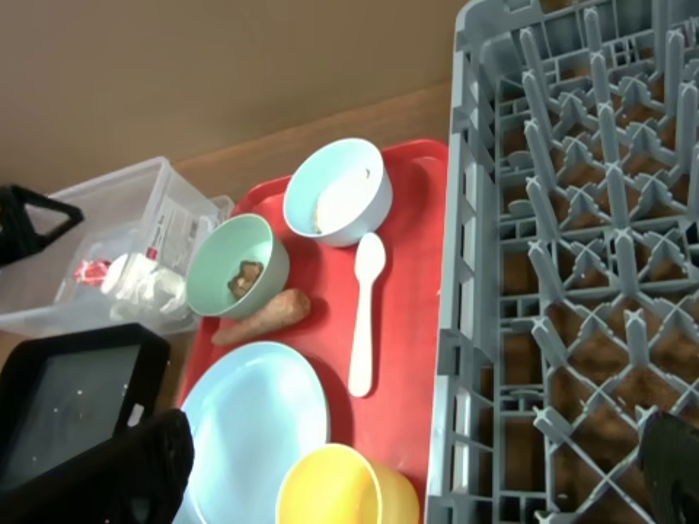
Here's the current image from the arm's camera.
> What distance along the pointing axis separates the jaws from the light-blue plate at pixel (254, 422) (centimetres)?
Approx. 26.5 cm.
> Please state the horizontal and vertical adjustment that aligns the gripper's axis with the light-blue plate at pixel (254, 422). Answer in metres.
Go 0.154 m left and 0.250 m down.
